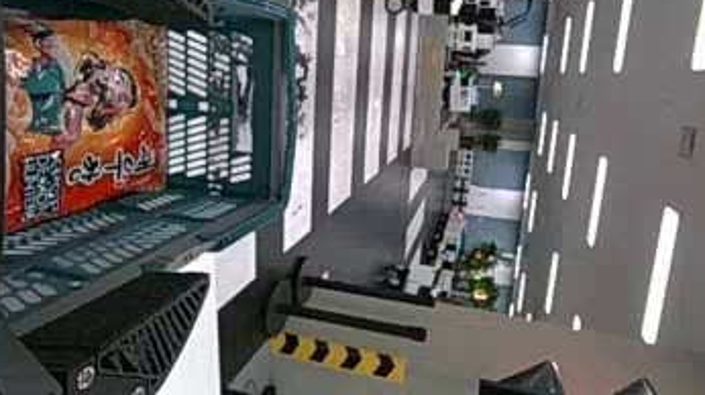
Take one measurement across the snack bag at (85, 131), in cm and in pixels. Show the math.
Actual size ≈ 15.2 cm
Edges: (85, 21), (85, 208)
Apparent size = 208 − 21 = 187 px
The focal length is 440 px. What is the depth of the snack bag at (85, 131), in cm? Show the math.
Depth = focal length × actual size / apparent size = 440 × 15.2 / 187 = 35.8 cm
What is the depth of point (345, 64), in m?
3.323
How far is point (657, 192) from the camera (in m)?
4.032
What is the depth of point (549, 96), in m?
11.516
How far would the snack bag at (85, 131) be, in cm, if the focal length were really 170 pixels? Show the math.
Depth = focal length × actual size / apparent size = 170 × 15.2 / 187 = 13.8 cm
